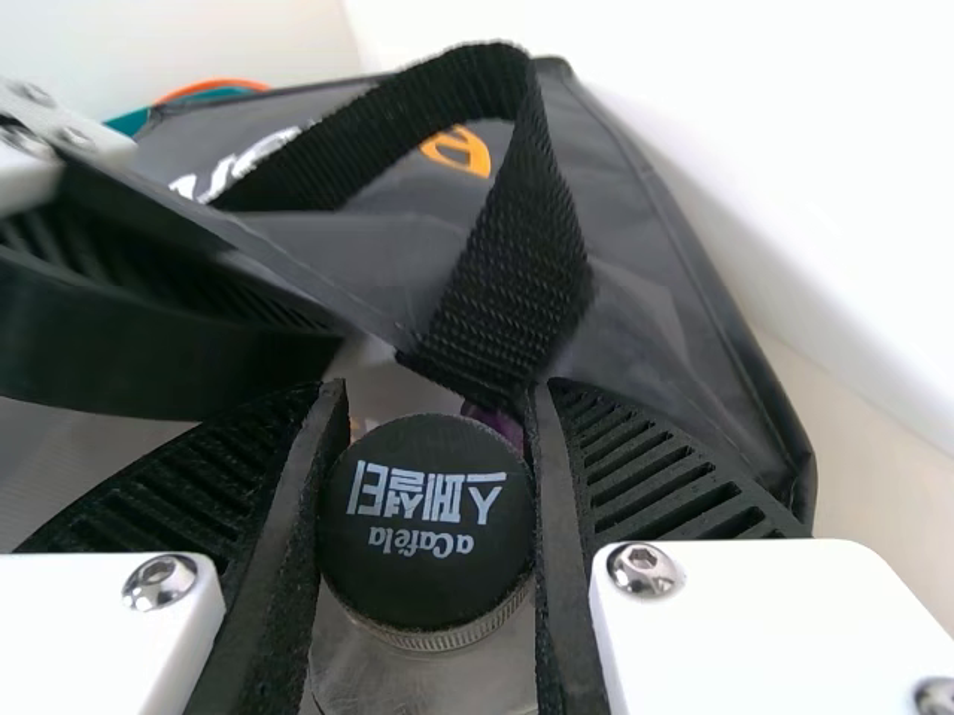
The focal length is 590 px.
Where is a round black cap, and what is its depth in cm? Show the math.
Position in the image: (425, 505)
Endpoints: (426, 414), (426, 630)
Span in the image = 630 - 414 = 216 px
Actual span ≈ 3.4 cm
Depth = focal length · actual span / span in the image = 590 · 3.4 / 216 = 9.3 cm
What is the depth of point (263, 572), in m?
0.070
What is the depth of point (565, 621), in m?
0.063
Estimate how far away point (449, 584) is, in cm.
8.9
